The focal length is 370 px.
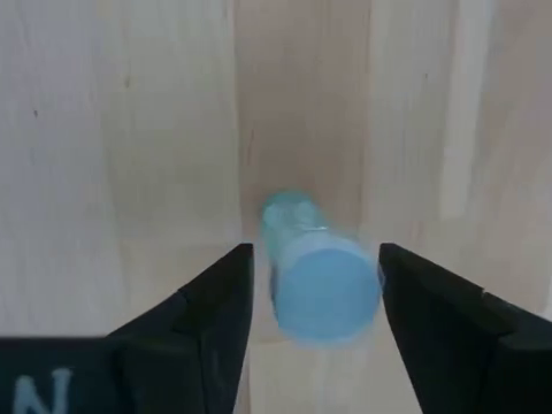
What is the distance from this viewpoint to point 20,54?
0.118m

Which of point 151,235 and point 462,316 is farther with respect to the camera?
point 151,235

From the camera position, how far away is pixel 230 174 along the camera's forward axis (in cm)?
13.8

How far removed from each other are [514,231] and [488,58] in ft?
0.247

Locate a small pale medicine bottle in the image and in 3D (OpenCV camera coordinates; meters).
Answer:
(323, 292), at (0.012, 0.022, 0.094)

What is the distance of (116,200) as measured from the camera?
135mm

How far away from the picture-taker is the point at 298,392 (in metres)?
0.170

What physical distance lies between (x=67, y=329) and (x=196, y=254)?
0.060m

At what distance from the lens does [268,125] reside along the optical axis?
5.30 inches

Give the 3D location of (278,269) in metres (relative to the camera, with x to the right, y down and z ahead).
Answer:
(0.001, 0.016, 0.095)

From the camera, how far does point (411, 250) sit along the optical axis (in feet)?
0.514

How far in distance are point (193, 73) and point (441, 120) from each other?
95mm

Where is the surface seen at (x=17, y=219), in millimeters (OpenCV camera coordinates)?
(-93, 4, 132)

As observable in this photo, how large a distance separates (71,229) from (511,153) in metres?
0.175

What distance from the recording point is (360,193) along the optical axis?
0.482 ft

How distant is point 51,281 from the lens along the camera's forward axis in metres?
0.140

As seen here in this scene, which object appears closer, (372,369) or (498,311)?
(498,311)

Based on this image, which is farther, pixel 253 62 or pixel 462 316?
pixel 253 62
